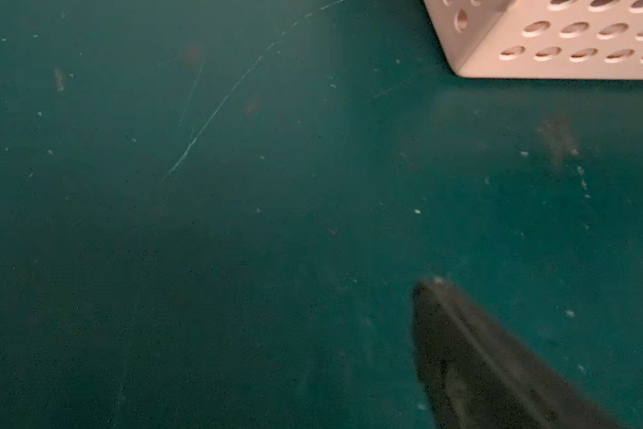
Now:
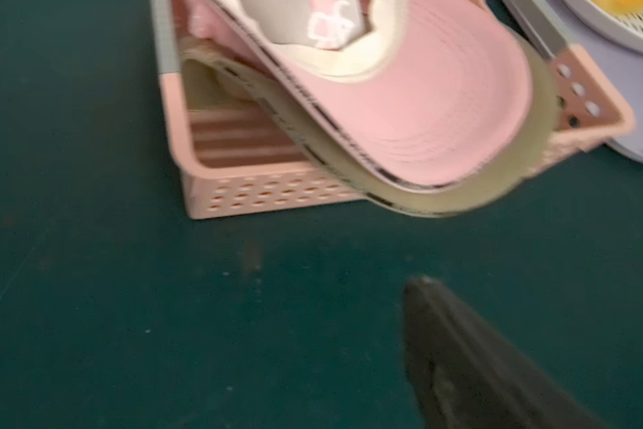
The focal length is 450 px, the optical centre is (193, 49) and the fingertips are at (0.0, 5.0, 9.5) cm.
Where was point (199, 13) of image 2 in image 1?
out of view
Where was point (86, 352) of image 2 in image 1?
[329, 224]
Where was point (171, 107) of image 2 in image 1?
out of view
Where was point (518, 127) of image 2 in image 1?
out of view
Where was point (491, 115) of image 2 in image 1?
out of view
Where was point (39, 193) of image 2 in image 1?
[235, 26]
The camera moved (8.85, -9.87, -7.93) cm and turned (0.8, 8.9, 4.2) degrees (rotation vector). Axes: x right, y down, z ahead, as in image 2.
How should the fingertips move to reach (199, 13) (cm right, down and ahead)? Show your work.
Same point in image 1: out of view, so can't triangulate
Depth ≈ 29.7 cm
Right of the camera ≈ 0.4 cm
Down from the camera ≈ -2.2 cm
Offset = (right, down, depth) - fingertips = (0.4, -2.2, 29.7) - (0.0, 5.0, 9.5) = (0.4, -7.2, 20.2) cm
Between the fingers? no
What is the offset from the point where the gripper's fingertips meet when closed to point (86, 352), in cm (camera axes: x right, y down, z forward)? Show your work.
Same point in image 1: (329, 224)
Lens distortion: small
Corrected for the turn = (329, 224) rotated by (-0.8, -8.9, -4.2) degrees = (268, 217)
Parallax in x = 268 - 86 = 182 px
Pixels from centre = 268 - 193 = 75 px
Depth = (focal length × move right - pixels from centre × move ahead) / parallax = (450 × 8.85 - 75 × (-7.93)) / 182 = (3982.5 - (-594.75)) / 182 = 4577.25 / 182 = 25.1 cm
Right of the camera ≈ -6.0 cm
Down from the camera ≈ 15.8 cm
Offset = (right, down, depth) - fingertips = (-6.0, 15.8, 25.1) - (0.0, 5.0, 9.5) = (-6.0, 10.8, 15.6) cm
Between the fingers? no
